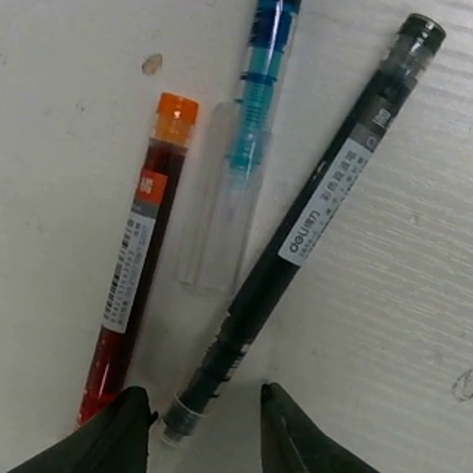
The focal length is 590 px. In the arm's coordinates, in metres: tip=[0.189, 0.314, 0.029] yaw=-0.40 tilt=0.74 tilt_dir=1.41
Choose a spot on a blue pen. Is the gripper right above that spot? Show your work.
Blue pen: at (240, 124)
Where the gripper would land: (205, 396)
Offset right in the image ≈ 0.010 m
Offset up in the image ≈ 0.067 m
Image right, in the arm's axes = (cos(yaw), sin(yaw)) = (cos(-0.40), sin(-0.40)) = (0.921, -0.389)
Image up, in the arm's axes = (-sin(yaw), cos(yaw)) = (0.389, 0.921)
Move = offset right * image right + offset up * image up = 0.010 * (0.921, -0.389) + 0.067 * (0.389, 0.921) = (0.035, 0.058) m
Target = tip + move = (0.189, 0.314) + (0.035, 0.058) = (0.224, 0.372) m
Length of the move = sqrt(0.035^2 + 0.058^2) = 0.068 m
Lined up (within 0.02 m)? 0.068 >= 0.02, so no
